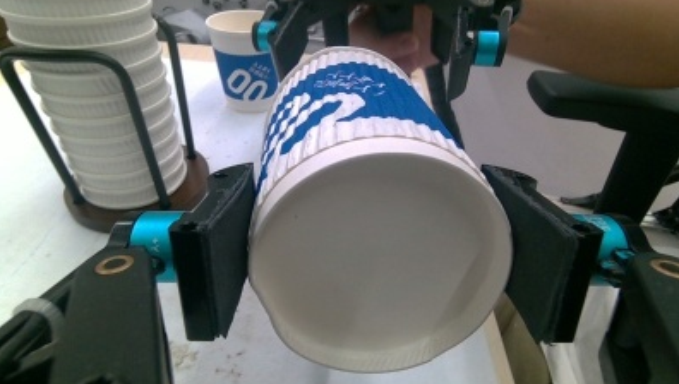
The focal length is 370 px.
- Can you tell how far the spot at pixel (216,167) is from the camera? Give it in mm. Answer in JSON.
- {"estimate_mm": 337}
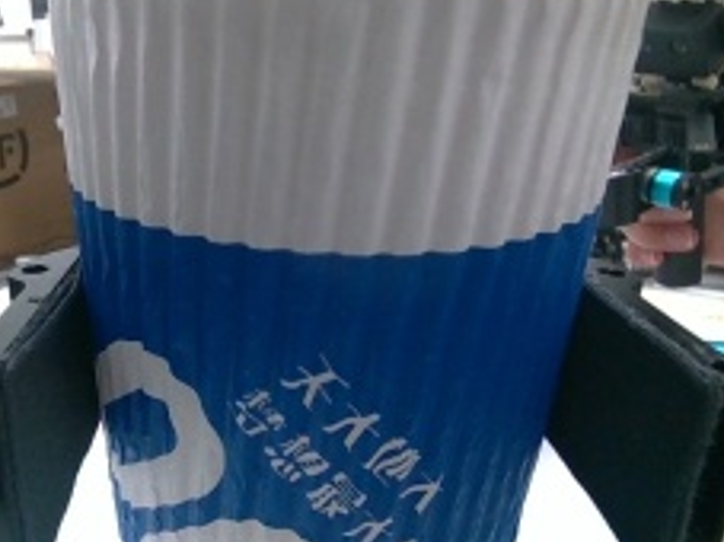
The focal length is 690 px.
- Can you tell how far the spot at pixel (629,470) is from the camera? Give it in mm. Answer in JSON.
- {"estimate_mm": 83}
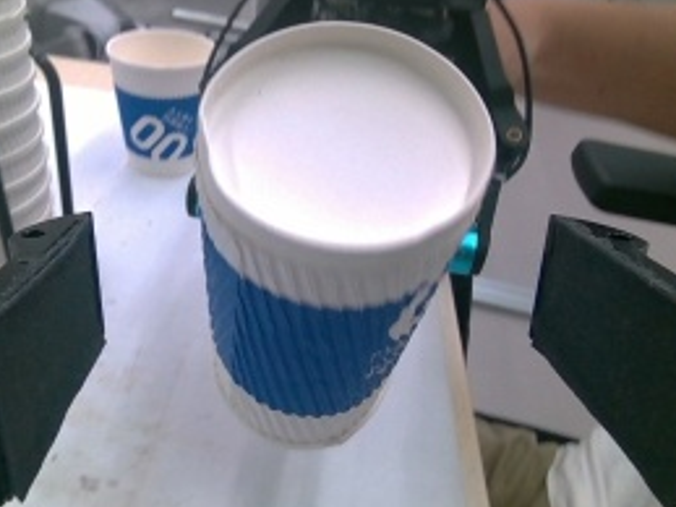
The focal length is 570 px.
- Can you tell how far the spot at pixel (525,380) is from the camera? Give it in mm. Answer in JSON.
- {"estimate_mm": 1114}
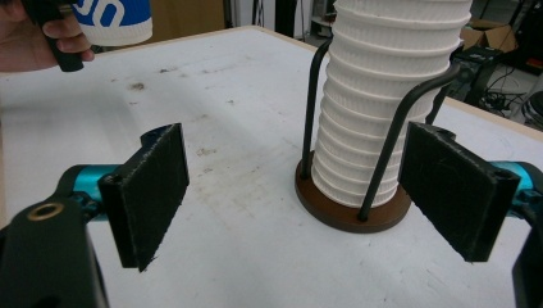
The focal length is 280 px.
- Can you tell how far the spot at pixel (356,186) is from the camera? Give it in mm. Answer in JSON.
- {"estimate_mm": 219}
